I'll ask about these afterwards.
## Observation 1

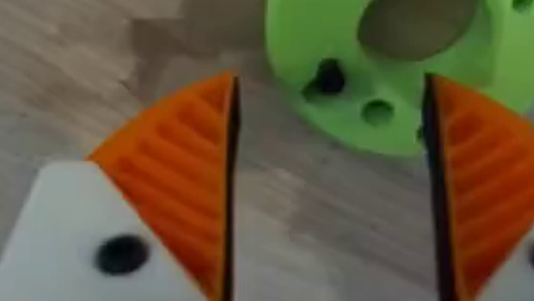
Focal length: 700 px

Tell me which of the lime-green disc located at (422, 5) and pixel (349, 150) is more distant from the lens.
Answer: pixel (349, 150)
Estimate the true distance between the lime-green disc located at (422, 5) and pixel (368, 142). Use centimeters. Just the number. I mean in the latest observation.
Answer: 4.5
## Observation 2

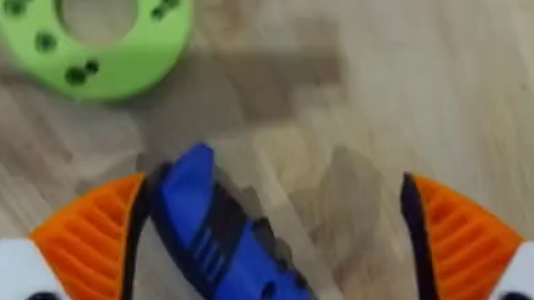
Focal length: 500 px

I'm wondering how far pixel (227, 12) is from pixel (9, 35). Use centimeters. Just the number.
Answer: 10.6
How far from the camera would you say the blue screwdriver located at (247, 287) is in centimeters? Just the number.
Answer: 26.5
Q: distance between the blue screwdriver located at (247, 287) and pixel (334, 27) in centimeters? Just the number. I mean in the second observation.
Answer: 15.4
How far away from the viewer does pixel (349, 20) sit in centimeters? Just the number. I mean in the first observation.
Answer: 18.6
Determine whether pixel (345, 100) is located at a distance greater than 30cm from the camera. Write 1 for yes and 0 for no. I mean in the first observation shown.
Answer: 0
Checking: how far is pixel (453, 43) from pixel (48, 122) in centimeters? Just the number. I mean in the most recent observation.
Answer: 24.1
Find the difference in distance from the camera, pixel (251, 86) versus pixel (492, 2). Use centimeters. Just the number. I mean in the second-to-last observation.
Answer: 4.2
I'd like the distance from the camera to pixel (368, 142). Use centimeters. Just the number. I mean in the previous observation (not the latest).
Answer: 21.2
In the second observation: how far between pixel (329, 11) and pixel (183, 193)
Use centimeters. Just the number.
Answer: 13.2
